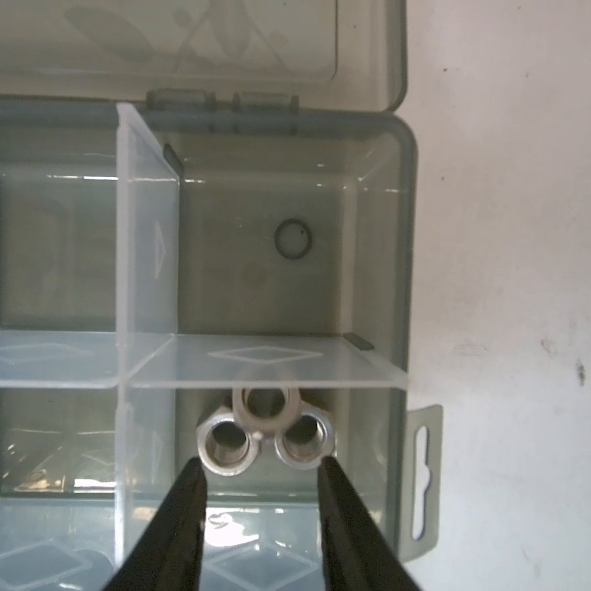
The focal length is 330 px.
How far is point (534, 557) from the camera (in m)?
0.145
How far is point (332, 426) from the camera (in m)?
0.128
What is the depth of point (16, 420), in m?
0.133
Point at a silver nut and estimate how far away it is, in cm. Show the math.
Position in the image: (229, 450)
Opposite edges: (203, 421), (245, 469)
Size in the image = √((245 - 203)² + (469 - 421)²) = 64 px
Real size ≈ 2.4 cm
Depth = focal length · real size / size in the image = 330 · 2.4 / 64 = 12.4 cm
